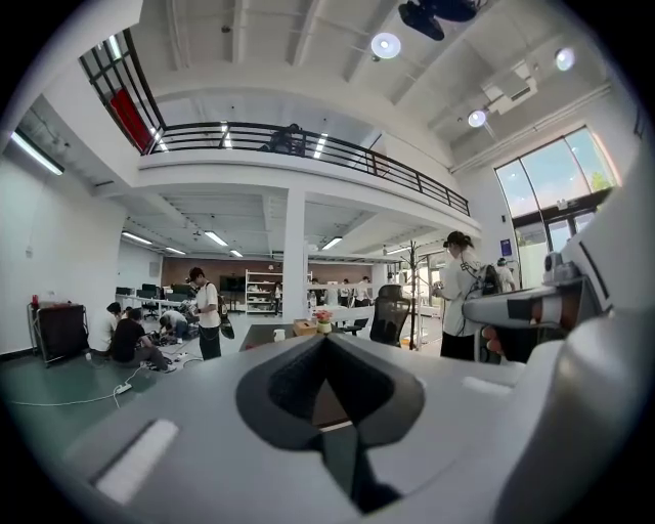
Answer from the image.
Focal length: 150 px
> Can you tell how far point (320, 208) is from the camera?
Estimated at 2.75 m.
> Say how far point (417, 145) is from point (230, 268).
It's about 7.06 m.
> Tell me how far into the scene point (249, 204) sits, measured from the camera.
It's 2.50 m away.
> From where this photo was taken, how far away is point (239, 204)?
Point (239, 204) sits about 2.46 m away.
> How far is point (372, 177) from point (268, 207)?
Straight line: 1.65 m.
